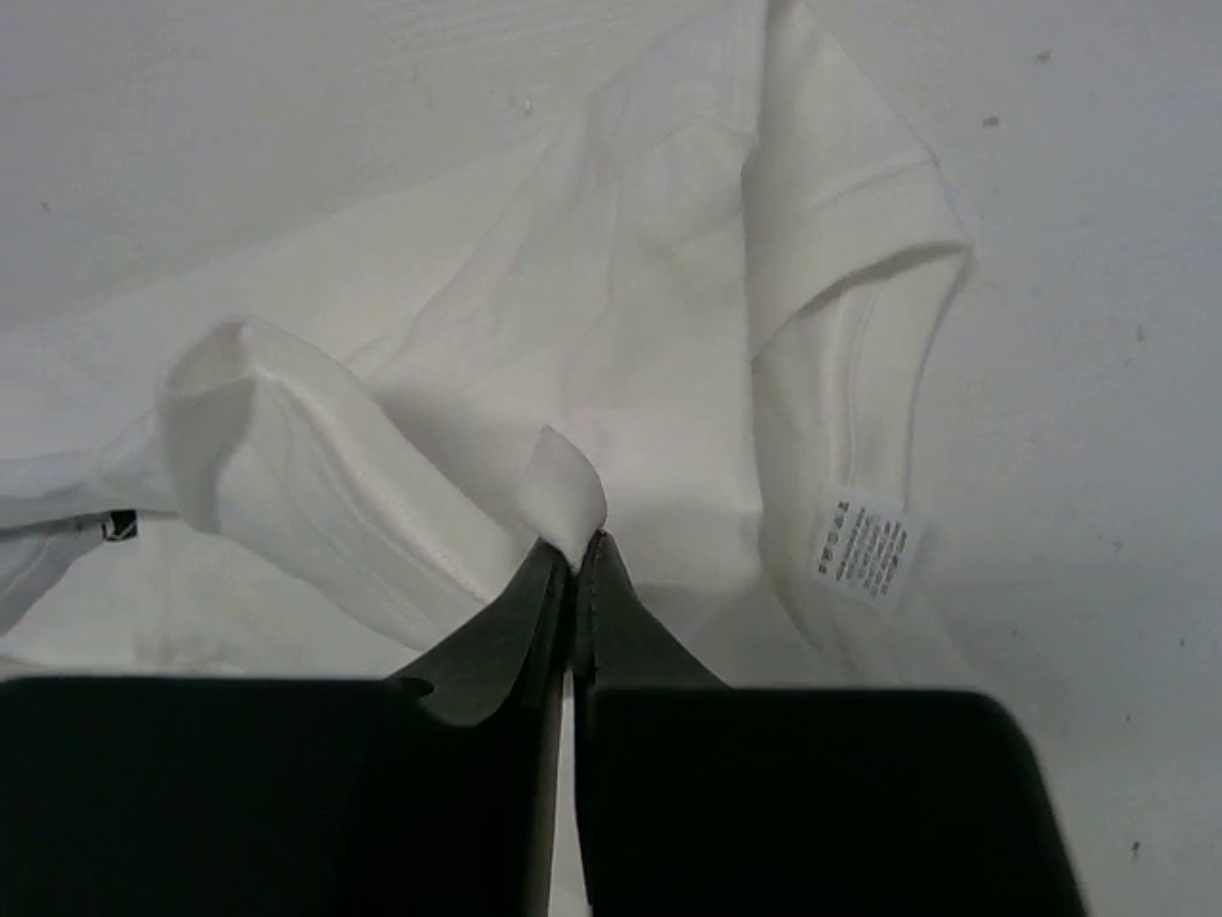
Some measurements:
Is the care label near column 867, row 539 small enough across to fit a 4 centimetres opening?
Yep
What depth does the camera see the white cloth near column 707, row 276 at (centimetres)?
~21.3 centimetres
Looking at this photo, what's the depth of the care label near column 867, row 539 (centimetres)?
~22.3 centimetres
